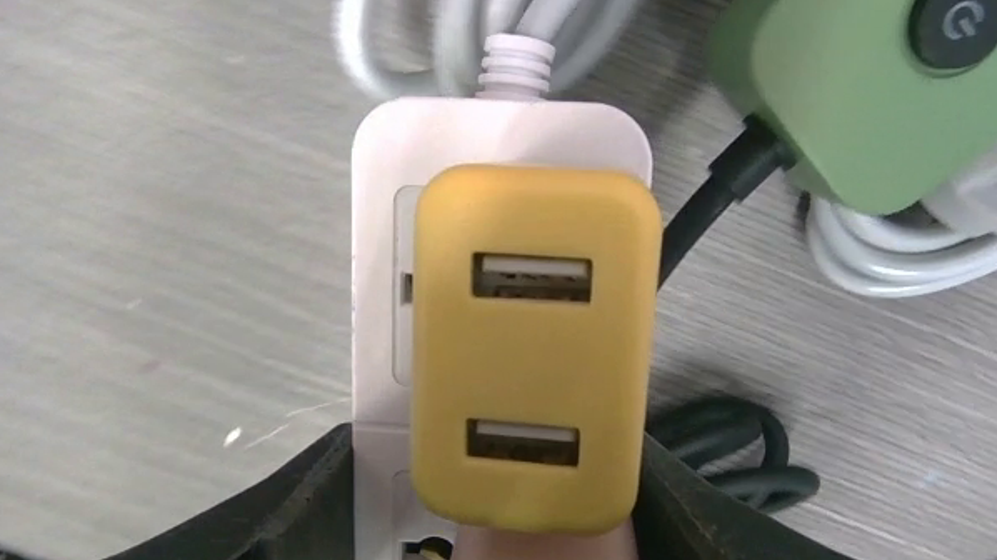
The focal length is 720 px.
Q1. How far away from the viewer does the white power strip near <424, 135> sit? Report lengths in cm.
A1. 11 centimetres

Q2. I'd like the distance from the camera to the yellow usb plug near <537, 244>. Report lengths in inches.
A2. 4 inches

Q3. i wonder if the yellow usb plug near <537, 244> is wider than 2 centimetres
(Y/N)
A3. Y

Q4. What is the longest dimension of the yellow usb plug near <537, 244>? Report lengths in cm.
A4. 5 centimetres

